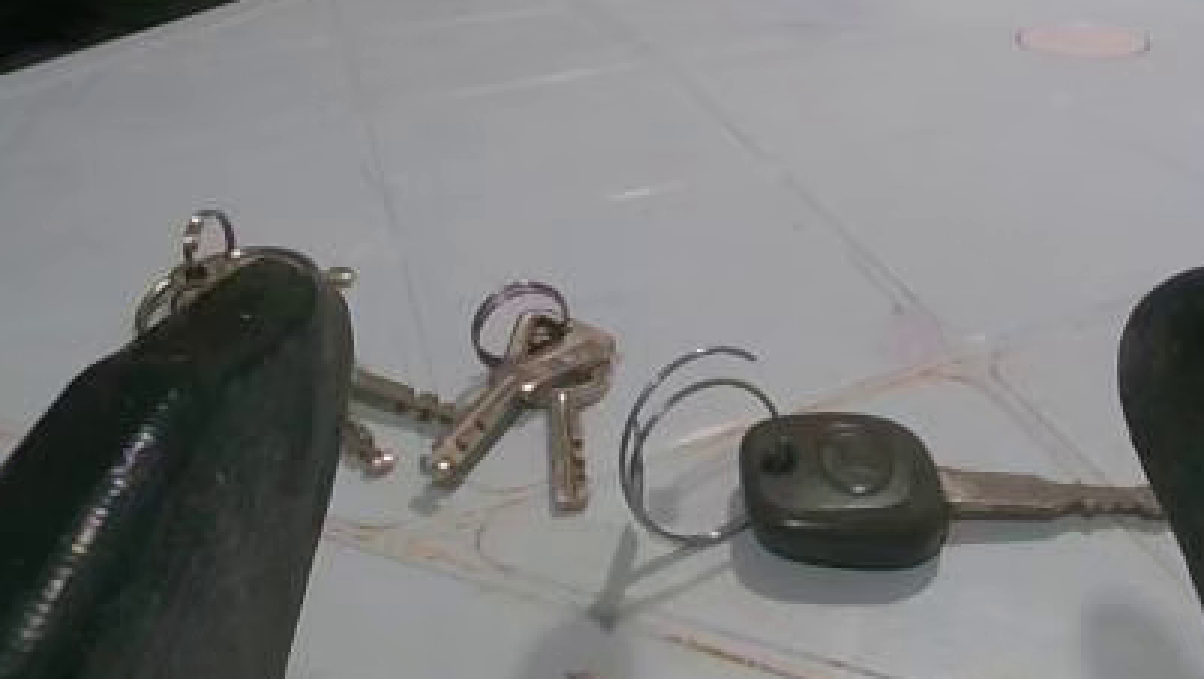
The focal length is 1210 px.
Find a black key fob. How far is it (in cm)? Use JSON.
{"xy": [839, 485], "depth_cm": 19.4}
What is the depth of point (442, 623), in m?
0.182
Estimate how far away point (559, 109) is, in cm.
40.3
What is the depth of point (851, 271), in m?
0.283
